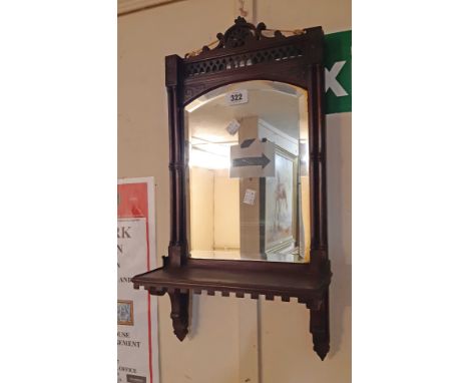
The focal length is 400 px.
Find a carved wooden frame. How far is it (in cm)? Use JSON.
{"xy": [247, 276], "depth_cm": 70.3}
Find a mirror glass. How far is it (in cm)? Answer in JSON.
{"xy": [249, 173], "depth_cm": 77.2}
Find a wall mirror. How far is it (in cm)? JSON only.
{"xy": [247, 173], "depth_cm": 77.3}
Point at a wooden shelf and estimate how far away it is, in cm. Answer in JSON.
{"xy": [235, 281], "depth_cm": 66.7}
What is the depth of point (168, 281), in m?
0.695
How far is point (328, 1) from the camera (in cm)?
74.8
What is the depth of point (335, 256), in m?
0.741
